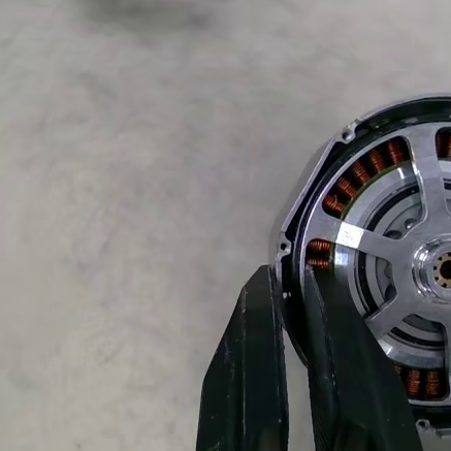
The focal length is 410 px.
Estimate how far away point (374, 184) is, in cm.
9.8
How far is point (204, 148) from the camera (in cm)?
17.0
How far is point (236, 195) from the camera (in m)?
0.164
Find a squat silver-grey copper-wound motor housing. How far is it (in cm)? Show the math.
Pixel: (437, 208)
Endpoints: (426, 96), (426, 428)
Apparent span = 428 - 96 = 332 px
Physical span ~ 7.7 cm
Distance from the camera = focal length * physical span / apparent span = 410 * 7.7 / 332 = 9.5 cm
